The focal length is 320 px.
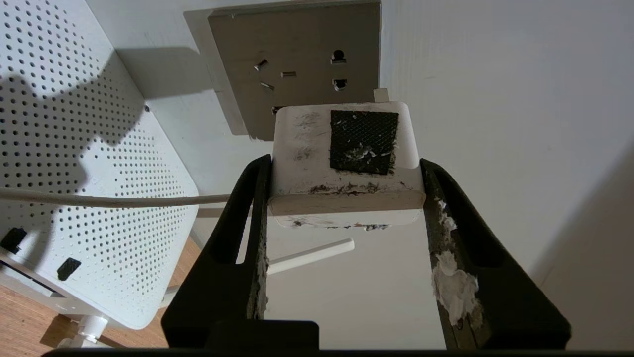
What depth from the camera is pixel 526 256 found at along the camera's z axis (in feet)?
1.136

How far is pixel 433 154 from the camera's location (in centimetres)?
25.1

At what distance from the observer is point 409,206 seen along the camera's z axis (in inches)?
4.43
